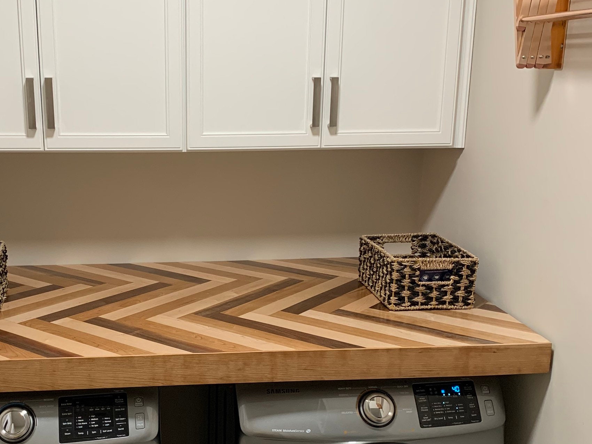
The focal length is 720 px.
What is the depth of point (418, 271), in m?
1.896
